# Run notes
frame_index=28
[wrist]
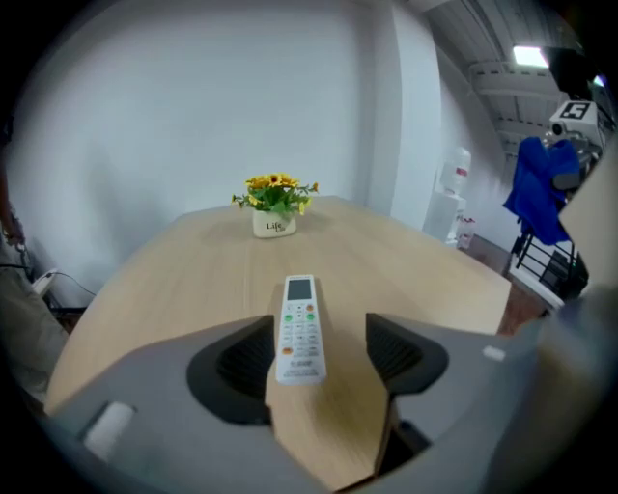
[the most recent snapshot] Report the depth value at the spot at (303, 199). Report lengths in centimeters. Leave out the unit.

36.5

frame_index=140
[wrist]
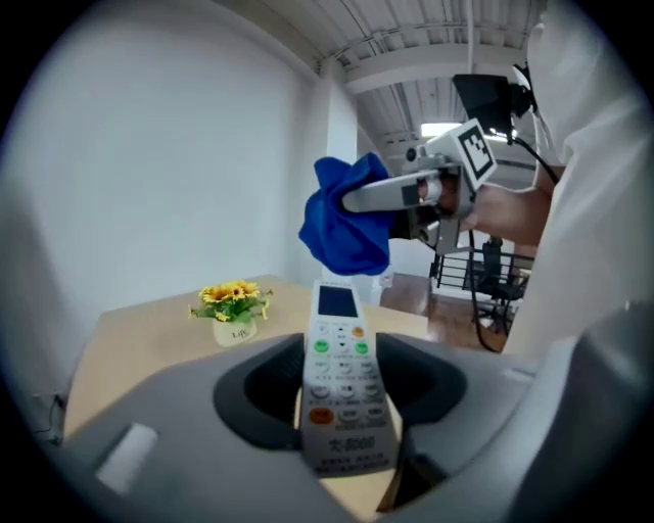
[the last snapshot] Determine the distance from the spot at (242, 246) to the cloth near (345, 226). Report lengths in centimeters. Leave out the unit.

88.0

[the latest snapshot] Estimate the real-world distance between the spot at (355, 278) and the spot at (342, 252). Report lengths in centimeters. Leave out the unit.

160.2

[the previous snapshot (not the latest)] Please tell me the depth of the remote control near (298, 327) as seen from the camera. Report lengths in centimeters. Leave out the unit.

14.4

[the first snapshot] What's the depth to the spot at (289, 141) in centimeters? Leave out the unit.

71.1

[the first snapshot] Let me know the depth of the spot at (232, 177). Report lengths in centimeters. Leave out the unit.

71.0

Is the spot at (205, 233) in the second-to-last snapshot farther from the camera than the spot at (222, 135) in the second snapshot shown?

No

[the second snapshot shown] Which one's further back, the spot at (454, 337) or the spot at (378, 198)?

spot at (454, 337)

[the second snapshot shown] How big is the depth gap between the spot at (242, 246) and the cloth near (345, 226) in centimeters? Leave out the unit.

70.0

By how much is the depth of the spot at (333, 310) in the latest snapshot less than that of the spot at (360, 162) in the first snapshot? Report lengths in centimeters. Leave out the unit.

74.9

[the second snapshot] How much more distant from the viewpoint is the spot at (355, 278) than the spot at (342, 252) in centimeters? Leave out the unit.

156.3

